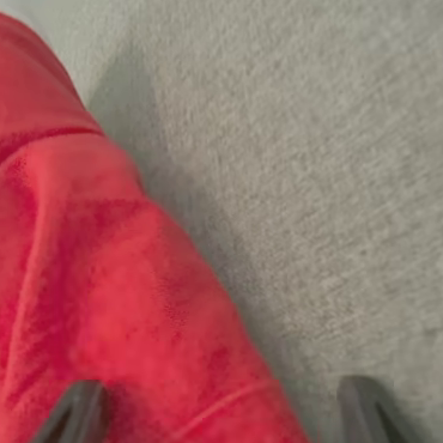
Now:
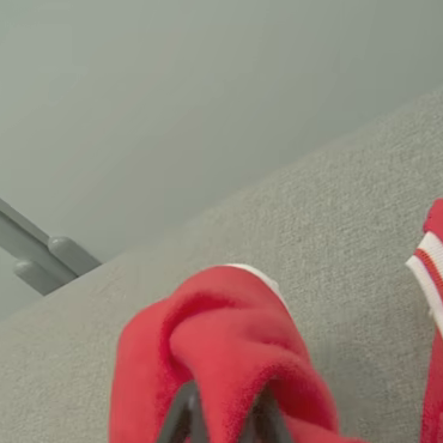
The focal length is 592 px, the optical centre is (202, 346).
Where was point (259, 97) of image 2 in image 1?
out of view
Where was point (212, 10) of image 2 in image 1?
out of view
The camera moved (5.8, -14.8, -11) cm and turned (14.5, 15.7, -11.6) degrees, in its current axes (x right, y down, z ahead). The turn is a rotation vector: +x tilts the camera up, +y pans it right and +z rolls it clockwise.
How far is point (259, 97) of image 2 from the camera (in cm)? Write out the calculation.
Same point in image 1: out of view, so can't triangulate
Estimated depth ≈ 60.2 cm
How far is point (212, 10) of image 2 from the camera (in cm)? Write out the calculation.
Same point in image 1: out of view, so can't triangulate
Estimated depth ≈ 52.5 cm
